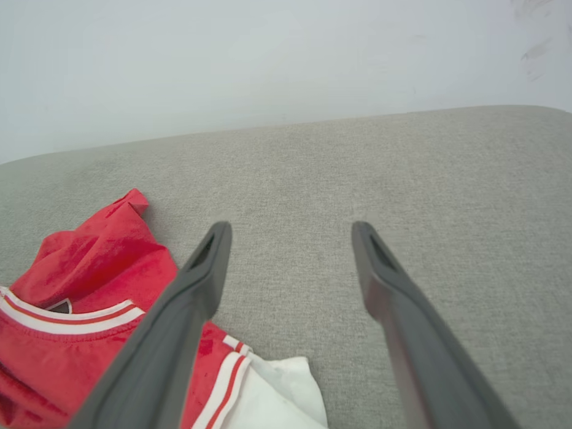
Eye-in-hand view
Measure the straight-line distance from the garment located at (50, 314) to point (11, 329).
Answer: about 4cm
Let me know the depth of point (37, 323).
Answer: about 23cm
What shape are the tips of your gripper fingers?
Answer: They are narrow and tapered, with rounded ends.
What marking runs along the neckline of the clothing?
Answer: It has white bands with a thin red stripe between them.
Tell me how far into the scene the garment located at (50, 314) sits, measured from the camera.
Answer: about 23cm
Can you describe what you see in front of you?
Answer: A red garment with white parts and striped trim lies rumpled at the lower left on a grey fabric-like surface. My two dark grey gripper fingers reach in from the bottom of the view, and a plain pale wall or backdrop is behind the surface.
